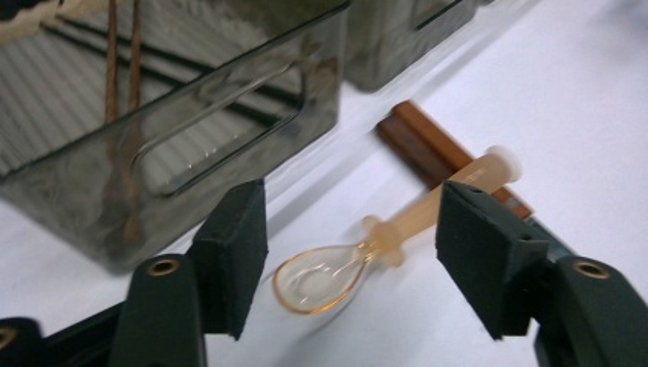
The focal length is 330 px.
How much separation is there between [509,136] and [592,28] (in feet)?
0.565

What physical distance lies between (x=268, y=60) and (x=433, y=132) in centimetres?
10.6

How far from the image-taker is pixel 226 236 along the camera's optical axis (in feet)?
0.229

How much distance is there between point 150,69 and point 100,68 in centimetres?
4.0

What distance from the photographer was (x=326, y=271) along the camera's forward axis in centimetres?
15.6

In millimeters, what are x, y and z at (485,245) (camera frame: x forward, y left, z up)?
(76, -38, -15)

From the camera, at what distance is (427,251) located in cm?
16.3

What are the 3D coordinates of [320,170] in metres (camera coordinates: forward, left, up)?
(0.191, 0.001, 0.007)

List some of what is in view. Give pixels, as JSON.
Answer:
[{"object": "clear amber plastic spoon", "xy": [336, 265]}]

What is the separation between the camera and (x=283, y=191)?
0.182 meters

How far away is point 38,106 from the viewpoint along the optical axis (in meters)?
0.216

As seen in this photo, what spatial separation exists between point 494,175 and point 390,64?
0.105 m

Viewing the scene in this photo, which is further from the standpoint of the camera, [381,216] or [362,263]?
[381,216]

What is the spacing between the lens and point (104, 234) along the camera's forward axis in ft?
0.426

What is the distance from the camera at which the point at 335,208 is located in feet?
0.579

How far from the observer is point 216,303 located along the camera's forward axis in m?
0.070

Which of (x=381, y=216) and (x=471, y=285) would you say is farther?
(x=381, y=216)

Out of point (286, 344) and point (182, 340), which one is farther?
point (286, 344)
